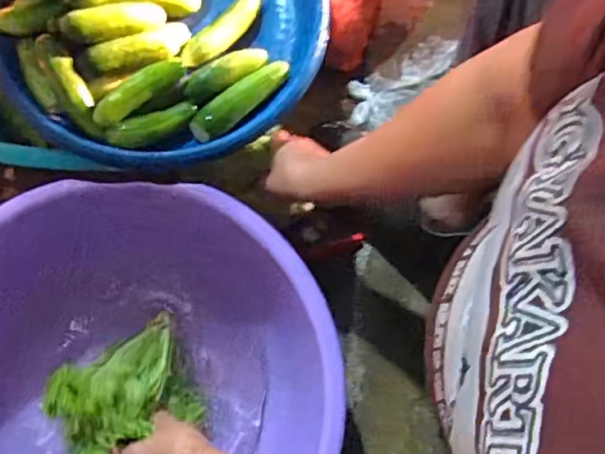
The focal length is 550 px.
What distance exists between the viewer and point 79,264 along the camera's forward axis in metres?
0.58

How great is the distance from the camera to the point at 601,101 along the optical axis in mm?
263

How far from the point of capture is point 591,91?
270mm

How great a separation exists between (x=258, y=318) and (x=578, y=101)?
0.47 m

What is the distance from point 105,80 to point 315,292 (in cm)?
31.7

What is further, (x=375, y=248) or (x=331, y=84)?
(x=331, y=84)

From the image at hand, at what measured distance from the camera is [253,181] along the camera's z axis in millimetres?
673

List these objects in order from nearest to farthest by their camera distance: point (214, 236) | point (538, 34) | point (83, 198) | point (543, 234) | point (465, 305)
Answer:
point (543, 234)
point (465, 305)
point (538, 34)
point (83, 198)
point (214, 236)

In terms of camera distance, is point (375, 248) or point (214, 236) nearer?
point (214, 236)

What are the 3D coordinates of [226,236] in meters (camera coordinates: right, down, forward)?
(-0.088, 0.012, 0.615)

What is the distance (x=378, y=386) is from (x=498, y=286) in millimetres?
443

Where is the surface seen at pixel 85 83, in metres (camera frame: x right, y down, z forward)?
(-0.233, -0.154, 0.570)

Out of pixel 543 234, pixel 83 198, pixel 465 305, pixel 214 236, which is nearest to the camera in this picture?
pixel 543 234

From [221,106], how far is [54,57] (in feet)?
0.59

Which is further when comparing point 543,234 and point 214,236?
point 214,236

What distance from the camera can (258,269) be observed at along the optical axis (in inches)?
25.63

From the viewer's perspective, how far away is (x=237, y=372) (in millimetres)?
657

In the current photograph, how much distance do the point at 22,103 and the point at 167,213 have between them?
7.93 inches

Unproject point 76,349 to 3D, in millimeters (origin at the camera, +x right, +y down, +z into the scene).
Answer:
(-268, 145, 606)

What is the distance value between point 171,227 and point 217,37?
220mm

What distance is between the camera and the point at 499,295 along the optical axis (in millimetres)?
265

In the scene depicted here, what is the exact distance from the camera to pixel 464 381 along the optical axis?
26.7 cm

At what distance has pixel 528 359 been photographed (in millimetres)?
234
